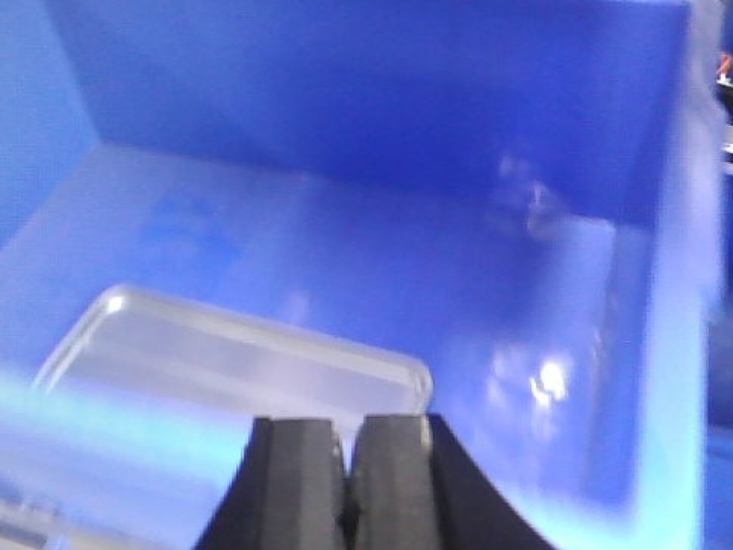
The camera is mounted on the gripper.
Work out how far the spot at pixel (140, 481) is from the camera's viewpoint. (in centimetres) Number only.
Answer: 27.3
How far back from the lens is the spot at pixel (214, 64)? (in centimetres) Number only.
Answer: 53.9
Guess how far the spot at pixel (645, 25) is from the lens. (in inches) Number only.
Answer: 16.7
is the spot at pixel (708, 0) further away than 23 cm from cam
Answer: yes
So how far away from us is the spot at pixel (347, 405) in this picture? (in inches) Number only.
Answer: 17.4
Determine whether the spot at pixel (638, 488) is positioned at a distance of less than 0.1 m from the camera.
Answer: no
